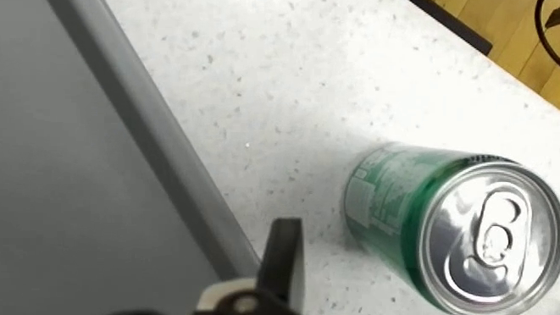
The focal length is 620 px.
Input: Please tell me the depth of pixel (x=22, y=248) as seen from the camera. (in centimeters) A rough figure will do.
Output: 28 cm
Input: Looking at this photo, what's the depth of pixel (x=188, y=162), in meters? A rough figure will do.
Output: 0.27 m
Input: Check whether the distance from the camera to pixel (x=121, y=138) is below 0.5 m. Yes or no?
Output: Yes
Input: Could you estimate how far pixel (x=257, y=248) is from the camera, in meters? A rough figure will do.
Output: 0.29 m
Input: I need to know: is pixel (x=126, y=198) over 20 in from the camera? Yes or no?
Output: No
